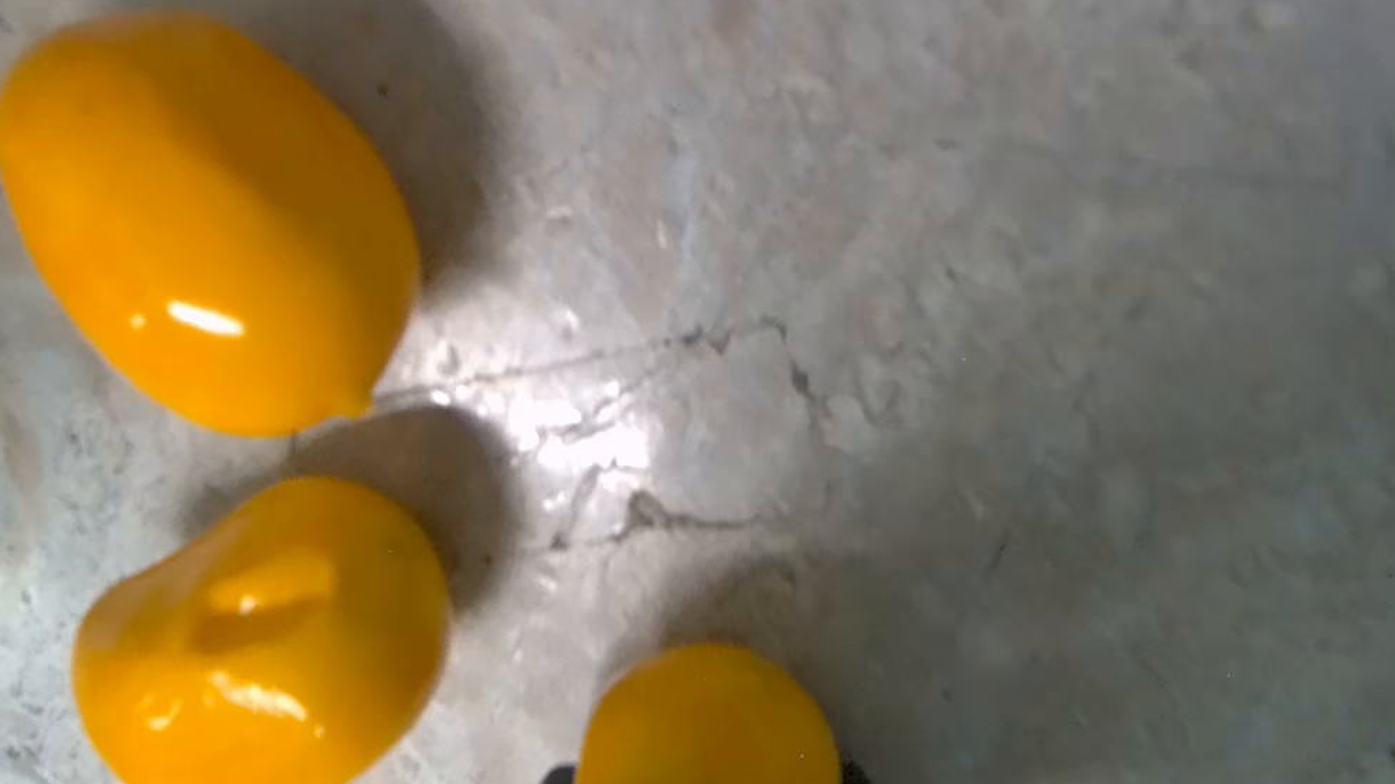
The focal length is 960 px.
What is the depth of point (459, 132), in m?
0.088
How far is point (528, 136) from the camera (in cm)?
8.7
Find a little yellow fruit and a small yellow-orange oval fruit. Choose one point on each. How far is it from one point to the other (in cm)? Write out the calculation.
Little yellow fruit: at (711, 753), depth ≈ 7.7 cm
Small yellow-orange oval fruit: at (258, 658), depth ≈ 8.4 cm
Difference in the image plane ≈ 4.0 cm
Depth difference = 8.4 − 7.7 = 0.7 cm
Total distance = √(difference in the image plane² + depth difference²) = √(4.0² + 0.7²) = 4.1 cm
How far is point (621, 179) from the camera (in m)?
0.087
